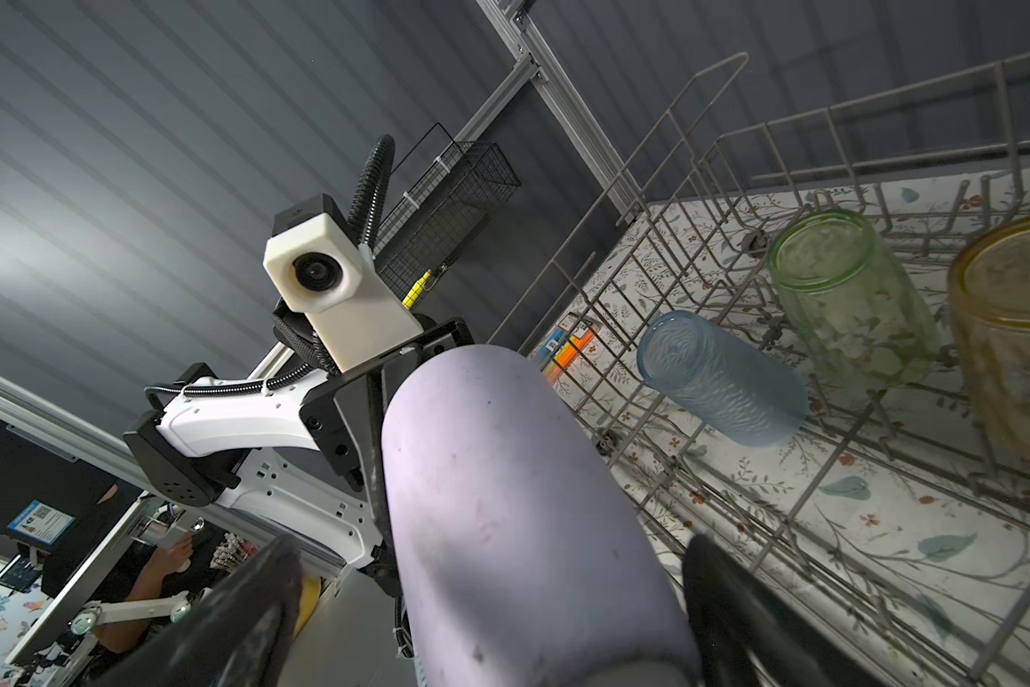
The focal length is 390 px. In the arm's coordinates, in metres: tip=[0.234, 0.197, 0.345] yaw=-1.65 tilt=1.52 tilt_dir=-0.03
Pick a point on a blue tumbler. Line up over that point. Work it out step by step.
Blue tumbler: pixel (724, 380)
Spot straight below the gripper: (487, 554)
Error right in the image ≈ 0.081 m
Error up in the image ≈ 0.186 m
Image right, in the arm's axes = (cos(yaw), sin(yaw)) = (cos(-1.65), sin(-1.65)) = (-0.079, -0.997)
Image up, in the arm's axes = (-sin(yaw), cos(yaw)) = (0.997, -0.079)
Move = error right * image right + error up * image up = 0.081 * (-0.079, -0.997) + 0.186 * (0.997, -0.079) = (0.179, -0.095) m
Target = tip + move = (0.234, 0.197) + (0.179, -0.095) = (0.413, 0.102) m
Length of the move = sqrt(0.179^2 + (-0.095)^2) = 0.203 m
Already lined up (within 0.02 m)? 0.203 >= 0.02, so no
